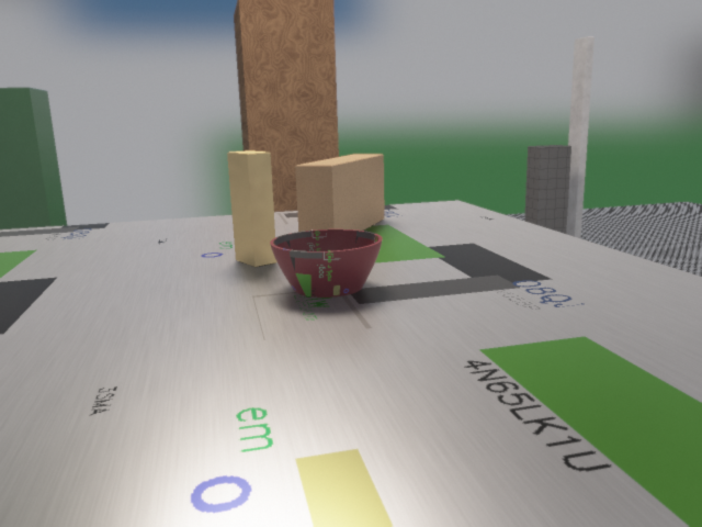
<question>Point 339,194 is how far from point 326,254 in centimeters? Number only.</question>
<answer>17.2</answer>
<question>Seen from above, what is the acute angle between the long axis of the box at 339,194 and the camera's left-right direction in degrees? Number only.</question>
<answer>69</answer>
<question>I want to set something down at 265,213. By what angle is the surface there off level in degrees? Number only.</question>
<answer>90</answer>
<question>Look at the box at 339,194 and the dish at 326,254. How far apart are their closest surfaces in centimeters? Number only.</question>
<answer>8.8</answer>
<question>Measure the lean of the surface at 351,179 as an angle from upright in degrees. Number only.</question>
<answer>0</answer>
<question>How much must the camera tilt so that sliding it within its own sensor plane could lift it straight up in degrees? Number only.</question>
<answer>14</answer>
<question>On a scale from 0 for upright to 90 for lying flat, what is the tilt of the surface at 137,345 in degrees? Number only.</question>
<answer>90</answer>
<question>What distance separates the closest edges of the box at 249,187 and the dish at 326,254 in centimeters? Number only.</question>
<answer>4.4</answer>
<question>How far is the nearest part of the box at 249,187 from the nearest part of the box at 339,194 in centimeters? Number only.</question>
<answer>5.3</answer>
